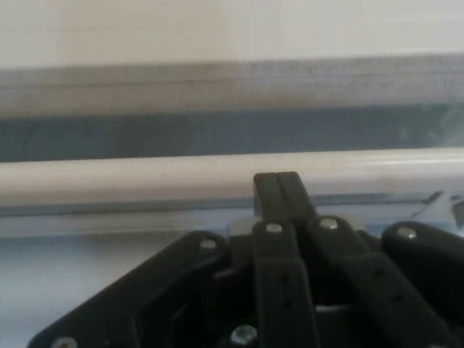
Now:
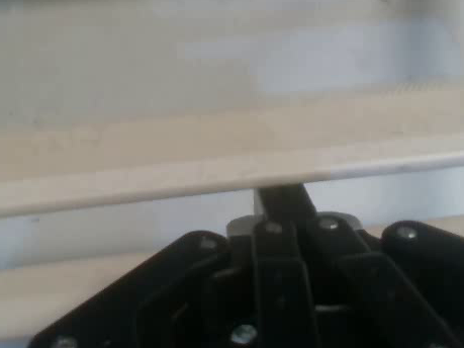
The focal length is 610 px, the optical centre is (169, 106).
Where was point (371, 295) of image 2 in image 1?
on the gripper
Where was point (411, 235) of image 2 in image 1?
on the gripper
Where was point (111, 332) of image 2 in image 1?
on the gripper
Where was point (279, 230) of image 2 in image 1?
on the gripper
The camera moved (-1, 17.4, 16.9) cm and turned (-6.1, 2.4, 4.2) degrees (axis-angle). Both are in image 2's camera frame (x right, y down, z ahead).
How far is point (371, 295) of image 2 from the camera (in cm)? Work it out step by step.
Match in image 1: it moves with the camera, so can't triangulate
Estimated depth: about 10.6 cm
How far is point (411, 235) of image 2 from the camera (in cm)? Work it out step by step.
Match in image 1: it moves with the camera, so can't triangulate
Estimated depth: about 13.6 cm
